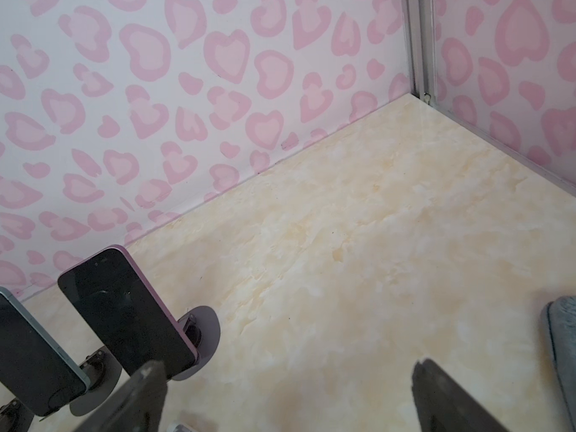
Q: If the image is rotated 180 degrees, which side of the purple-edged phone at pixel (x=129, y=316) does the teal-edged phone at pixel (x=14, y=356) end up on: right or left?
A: Right.
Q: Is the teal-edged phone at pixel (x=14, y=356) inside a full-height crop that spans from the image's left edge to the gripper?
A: Yes.
